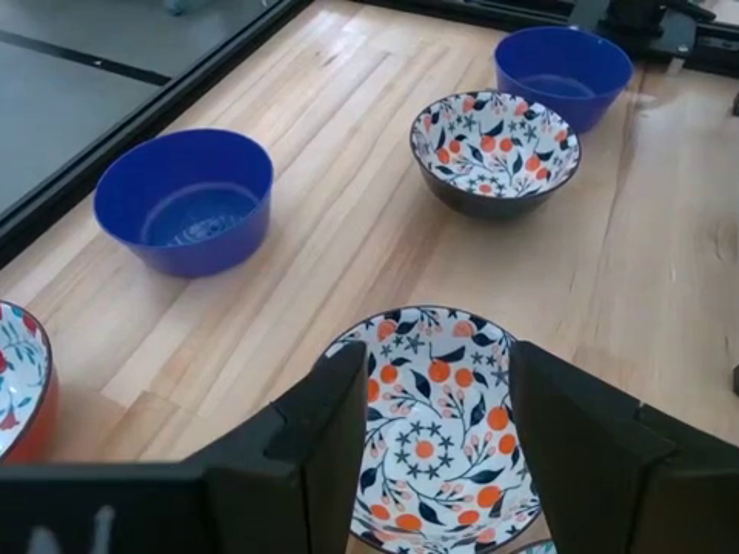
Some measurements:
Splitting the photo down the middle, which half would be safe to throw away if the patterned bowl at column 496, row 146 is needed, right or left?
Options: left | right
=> left
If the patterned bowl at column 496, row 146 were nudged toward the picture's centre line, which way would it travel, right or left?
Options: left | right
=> left
